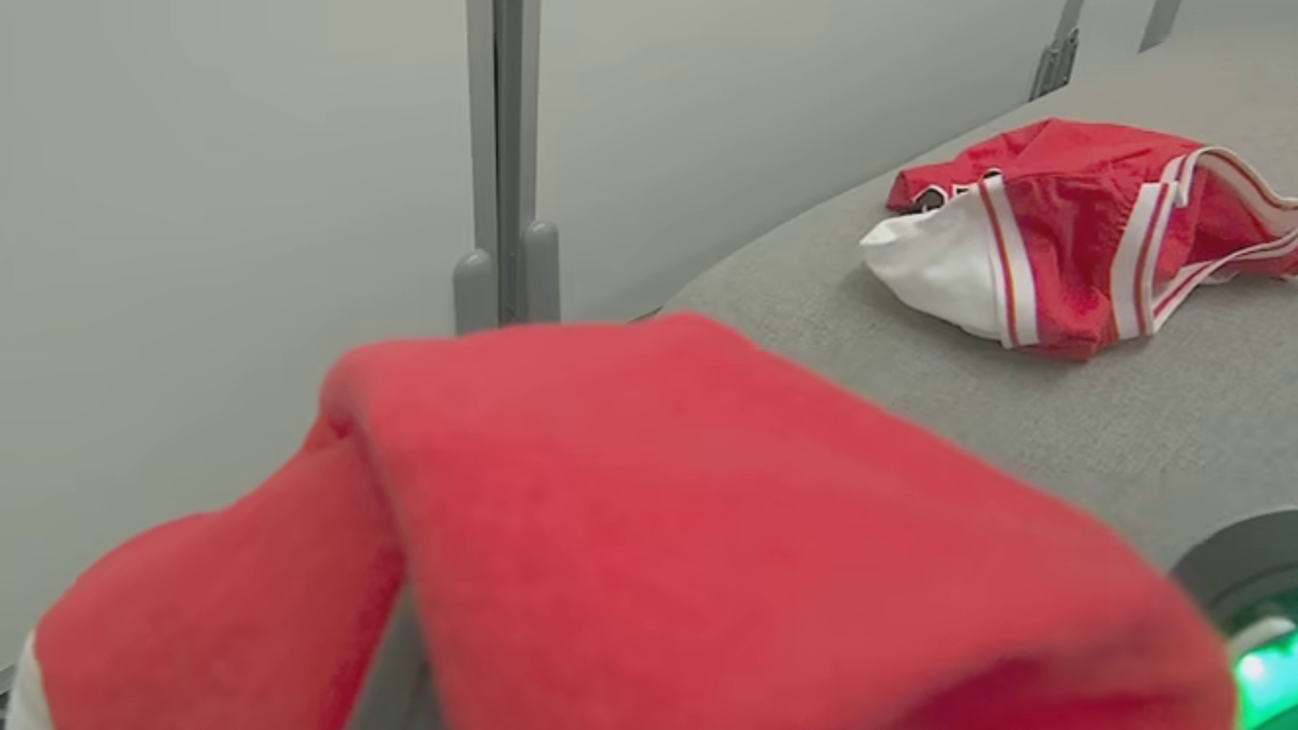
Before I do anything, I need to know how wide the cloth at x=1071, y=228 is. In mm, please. 202 mm
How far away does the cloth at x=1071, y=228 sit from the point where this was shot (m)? 0.466 m
